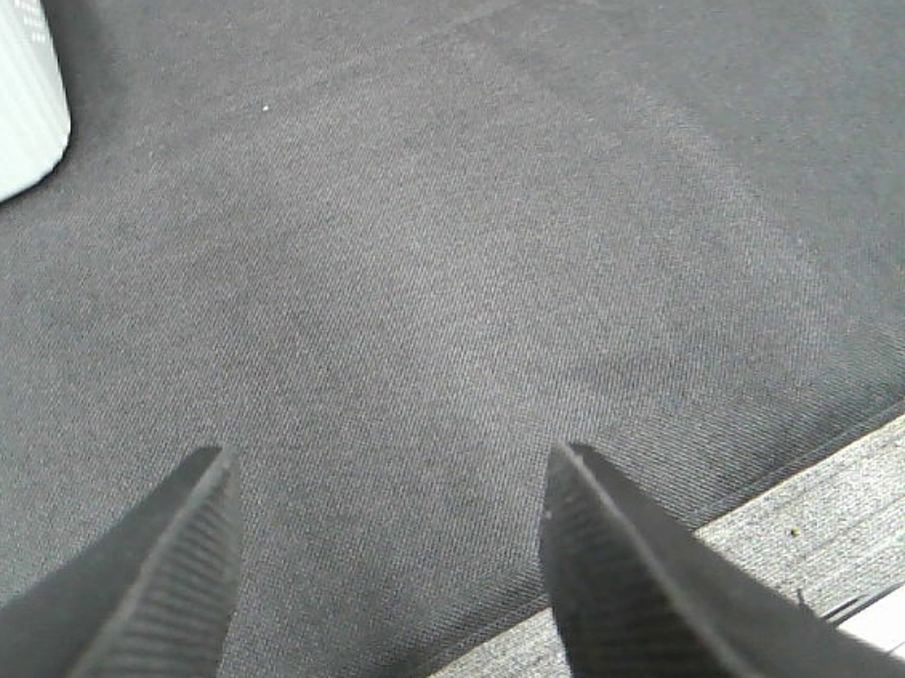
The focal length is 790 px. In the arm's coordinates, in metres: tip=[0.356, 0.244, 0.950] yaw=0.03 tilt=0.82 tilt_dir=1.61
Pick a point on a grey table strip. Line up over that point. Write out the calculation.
Grey table strip: at (785, 545)
Going straight down, the gripper lands at: (381, 614)
Gap right in the picture ≈ 0.163 m
Gap up in the picture ≈ 0.026 m
Picture right, in the arm's axes = (cos(yaw), sin(yaw)) = (cos(0.03), sin(0.03)) = (1.000, 0.030)
Picture up, in the arm's axes = (-sin(yaw), cos(yaw)) = (-0.030, 1.000)
Move = gap right · picture right + gap up · picture up = 0.163 · (1.000, 0.030) + 0.026 · (-0.030, 1.000) = (0.162, 0.031) m
Goal = tip + move = (0.356, 0.244) + (0.162, 0.031) = (0.518, 0.275) m
Distance to move = √(0.162² + 0.031²) = 0.165 m
Lined up to begin with (within 0.02 m)? 0.165 ≥ 0.02, so no
